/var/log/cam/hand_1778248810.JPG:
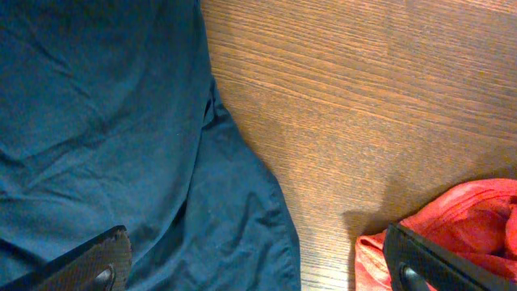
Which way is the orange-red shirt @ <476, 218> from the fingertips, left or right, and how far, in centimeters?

17.6 right

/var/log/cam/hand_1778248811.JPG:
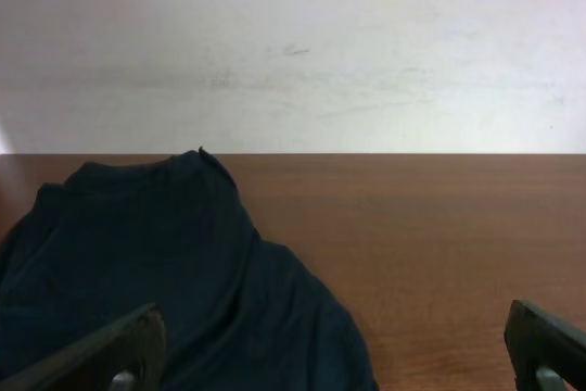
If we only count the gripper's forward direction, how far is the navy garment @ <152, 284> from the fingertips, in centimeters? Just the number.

17.5

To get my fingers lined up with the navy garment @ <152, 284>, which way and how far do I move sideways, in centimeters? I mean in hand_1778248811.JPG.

16.6 left

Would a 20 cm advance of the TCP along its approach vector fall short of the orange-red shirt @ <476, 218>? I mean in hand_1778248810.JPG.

no

